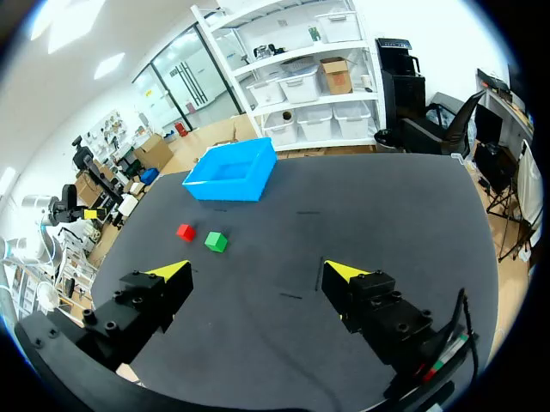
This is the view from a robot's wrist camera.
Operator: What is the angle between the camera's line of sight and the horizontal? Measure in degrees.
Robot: 45°
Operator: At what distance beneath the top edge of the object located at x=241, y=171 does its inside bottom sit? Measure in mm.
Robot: 69mm
